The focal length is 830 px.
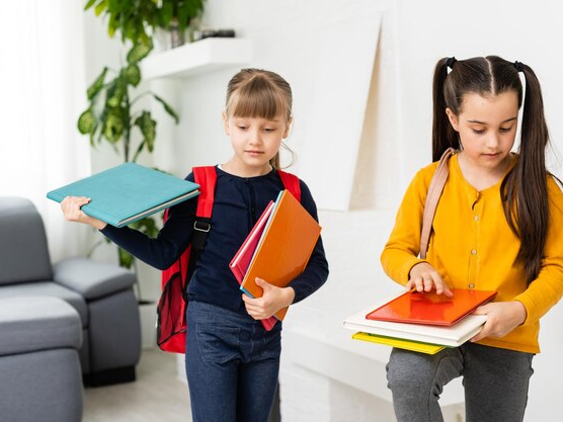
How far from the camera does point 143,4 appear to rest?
4.14 m

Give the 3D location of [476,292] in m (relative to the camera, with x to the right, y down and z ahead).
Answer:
(0.38, 0.16, 1.60)

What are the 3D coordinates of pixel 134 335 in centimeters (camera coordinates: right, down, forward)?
(-70, 59, 393)

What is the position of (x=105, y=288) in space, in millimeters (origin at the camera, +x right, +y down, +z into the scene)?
(-819, 364, 3868)

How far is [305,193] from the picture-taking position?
1.88 m

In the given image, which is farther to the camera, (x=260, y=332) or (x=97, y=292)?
(x=97, y=292)

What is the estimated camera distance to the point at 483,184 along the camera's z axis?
5.51ft

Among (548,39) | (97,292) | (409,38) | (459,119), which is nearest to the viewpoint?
(459,119)

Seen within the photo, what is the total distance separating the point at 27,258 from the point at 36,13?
1.32 metres

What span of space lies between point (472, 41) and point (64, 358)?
1.78 m

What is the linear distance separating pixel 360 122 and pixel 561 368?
1.12 metres

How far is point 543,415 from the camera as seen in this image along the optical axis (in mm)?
2312

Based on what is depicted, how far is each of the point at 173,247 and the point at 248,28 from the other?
2182mm

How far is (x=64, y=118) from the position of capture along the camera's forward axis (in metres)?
4.47

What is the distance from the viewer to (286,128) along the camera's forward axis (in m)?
1.80

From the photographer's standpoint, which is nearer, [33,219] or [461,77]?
[461,77]

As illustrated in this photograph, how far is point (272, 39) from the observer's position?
11.7 feet

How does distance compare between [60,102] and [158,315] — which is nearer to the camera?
[158,315]

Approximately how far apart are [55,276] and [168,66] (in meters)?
1.20

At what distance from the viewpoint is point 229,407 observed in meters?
1.77

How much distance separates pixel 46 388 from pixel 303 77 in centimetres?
155

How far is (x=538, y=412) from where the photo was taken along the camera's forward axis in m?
2.33

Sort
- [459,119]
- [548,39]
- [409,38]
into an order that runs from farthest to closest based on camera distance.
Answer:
[409,38] > [548,39] > [459,119]
